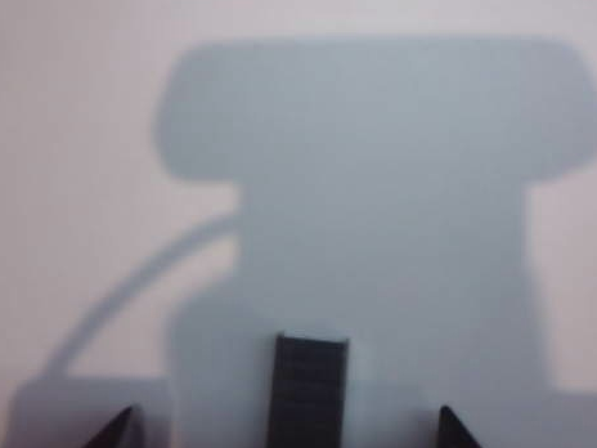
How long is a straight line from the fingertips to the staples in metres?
approximately 0.004 metres
